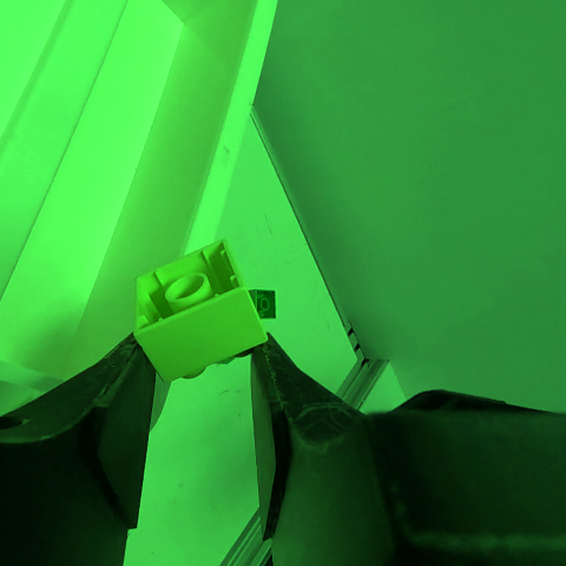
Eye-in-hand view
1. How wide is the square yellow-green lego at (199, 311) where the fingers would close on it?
1.3 inches wide.
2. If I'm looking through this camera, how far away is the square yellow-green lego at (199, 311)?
Somewhere near 4.9 inches.
